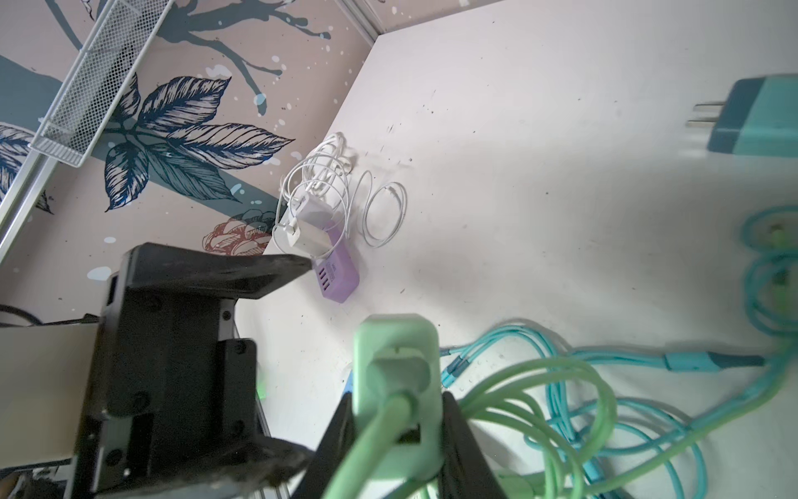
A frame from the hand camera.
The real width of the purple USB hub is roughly 2.4 in.
